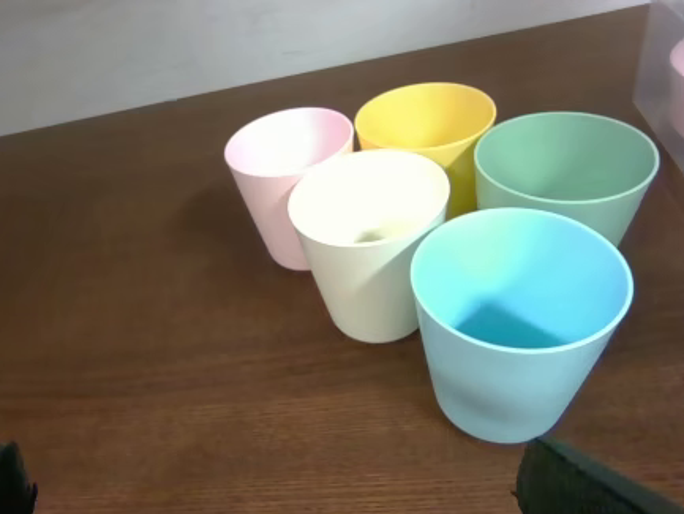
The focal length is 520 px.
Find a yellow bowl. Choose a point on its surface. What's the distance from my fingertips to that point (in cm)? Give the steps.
Where the fingertips would meet: at (276, 467), depth ~ 9.5 cm
Yellow bowl: at (430, 119), depth ~ 32.1 cm
Forward = object depth - fingertip depth = 32.1 - 9.5 = 22.6 cm
Right of the fingertips ~ 9.4 cm
Down from the fingertips ~ -13.8 cm
Straight-line distance = sqrt(forward**2 + right**2 + down**2) = sqrt(22.6**2 + 9.4**2 + (-13.8)**2) = 28.1 cm
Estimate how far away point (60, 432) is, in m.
0.292
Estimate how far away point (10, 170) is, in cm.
57.0
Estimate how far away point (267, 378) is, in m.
0.287
